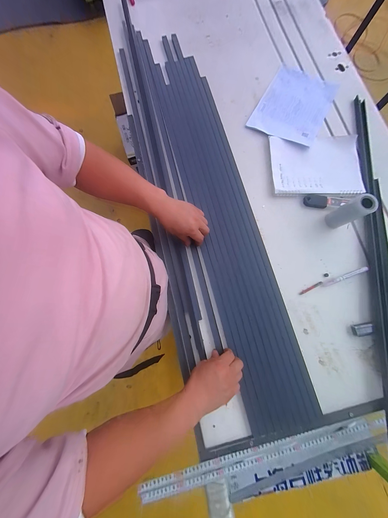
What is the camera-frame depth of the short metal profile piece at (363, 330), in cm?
44.4
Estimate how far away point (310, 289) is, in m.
0.47
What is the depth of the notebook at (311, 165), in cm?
51.8
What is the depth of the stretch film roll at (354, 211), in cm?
45.5
